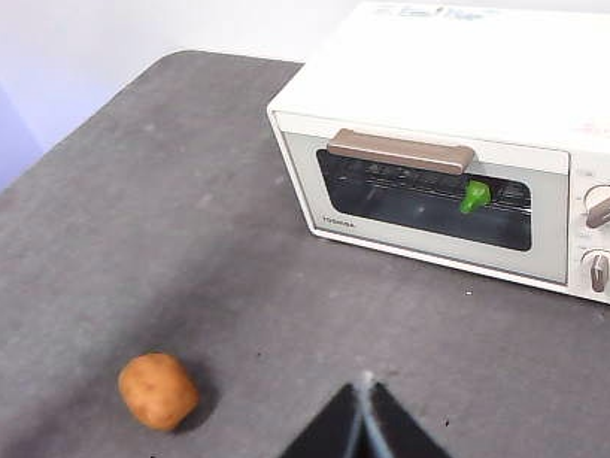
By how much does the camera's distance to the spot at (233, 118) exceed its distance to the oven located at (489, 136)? Roughly 0.49 meters.
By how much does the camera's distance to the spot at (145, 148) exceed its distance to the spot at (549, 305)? Roughly 0.38 meters.
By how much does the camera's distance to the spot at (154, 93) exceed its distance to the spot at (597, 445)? Roughly 0.61 meters.
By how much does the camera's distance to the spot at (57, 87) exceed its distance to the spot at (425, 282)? Roughly 0.86 meters.
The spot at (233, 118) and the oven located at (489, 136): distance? About 0.56 meters, straight-line.
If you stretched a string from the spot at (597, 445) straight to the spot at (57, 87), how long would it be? Somewhere around 1.39 meters.
